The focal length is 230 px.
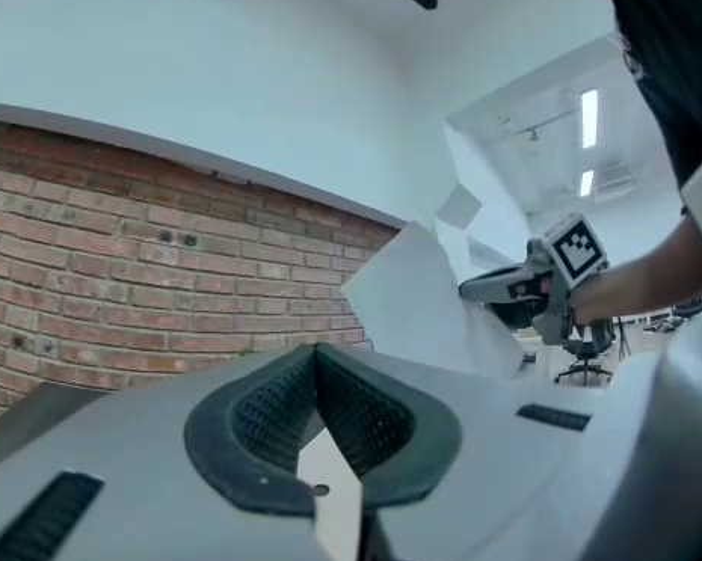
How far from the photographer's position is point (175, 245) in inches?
20.92

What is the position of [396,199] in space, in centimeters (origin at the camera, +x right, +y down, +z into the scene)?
(22.2, -37.7, 103.5)

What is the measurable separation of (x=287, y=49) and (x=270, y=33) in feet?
0.36

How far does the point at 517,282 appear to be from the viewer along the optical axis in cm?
26.6

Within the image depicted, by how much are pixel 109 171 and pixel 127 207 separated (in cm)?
13.2

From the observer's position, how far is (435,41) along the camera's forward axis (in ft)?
3.69

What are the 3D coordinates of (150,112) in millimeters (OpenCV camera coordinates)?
(-520, -426, 350)

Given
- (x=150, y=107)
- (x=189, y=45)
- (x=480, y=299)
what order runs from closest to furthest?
(x=480, y=299) < (x=150, y=107) < (x=189, y=45)

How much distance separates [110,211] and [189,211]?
0.23 meters

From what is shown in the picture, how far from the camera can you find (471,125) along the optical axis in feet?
4.10

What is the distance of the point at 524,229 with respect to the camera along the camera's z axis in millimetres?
3870

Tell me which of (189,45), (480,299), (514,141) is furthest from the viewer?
(514,141)

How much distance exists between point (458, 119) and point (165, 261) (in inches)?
68.03

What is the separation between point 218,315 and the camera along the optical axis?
0.61 meters

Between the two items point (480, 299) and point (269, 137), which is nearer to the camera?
point (480, 299)

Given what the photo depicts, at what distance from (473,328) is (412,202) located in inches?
37.85

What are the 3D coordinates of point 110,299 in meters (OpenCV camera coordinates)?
(-0.613, 0.081, 0.408)

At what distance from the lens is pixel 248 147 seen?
55.3 cm

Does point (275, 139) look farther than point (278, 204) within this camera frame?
No

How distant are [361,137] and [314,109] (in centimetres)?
26.1

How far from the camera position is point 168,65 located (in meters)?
0.35

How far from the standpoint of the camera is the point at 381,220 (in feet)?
3.44

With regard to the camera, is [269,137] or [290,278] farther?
[290,278]
